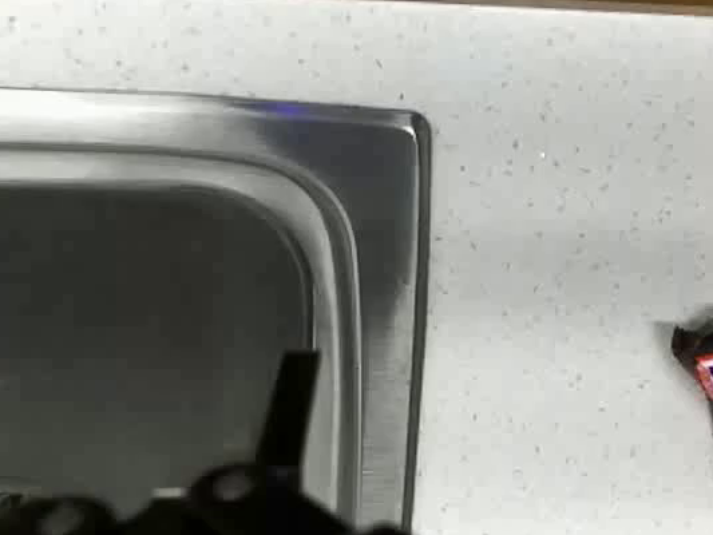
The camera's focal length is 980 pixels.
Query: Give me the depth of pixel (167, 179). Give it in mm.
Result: 405 millimetres
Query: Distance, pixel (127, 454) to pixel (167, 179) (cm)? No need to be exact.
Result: 16 centimetres
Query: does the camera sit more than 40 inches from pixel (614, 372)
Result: no
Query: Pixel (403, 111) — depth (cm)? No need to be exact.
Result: 40 centimetres
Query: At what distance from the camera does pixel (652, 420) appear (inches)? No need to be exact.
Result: 18 inches
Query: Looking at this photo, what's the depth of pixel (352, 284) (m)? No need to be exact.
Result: 0.42 metres
